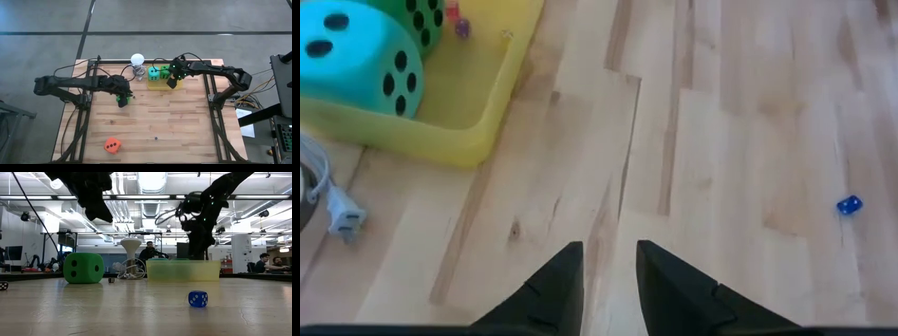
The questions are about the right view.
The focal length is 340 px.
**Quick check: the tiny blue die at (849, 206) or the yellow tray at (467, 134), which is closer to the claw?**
the yellow tray

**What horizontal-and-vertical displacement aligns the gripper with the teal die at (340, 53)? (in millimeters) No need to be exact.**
left by 176 millimeters; up by 67 millimeters

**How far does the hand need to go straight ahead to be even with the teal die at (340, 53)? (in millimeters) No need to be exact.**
154 millimeters

